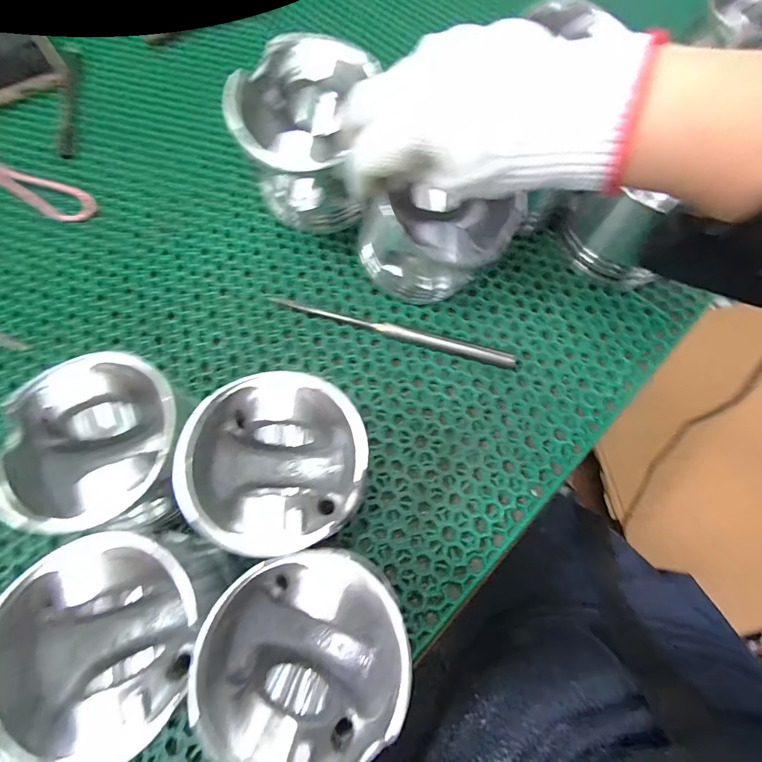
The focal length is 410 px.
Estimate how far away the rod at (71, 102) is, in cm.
38.2
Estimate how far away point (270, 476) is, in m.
0.193
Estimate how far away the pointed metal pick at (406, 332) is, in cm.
29.7
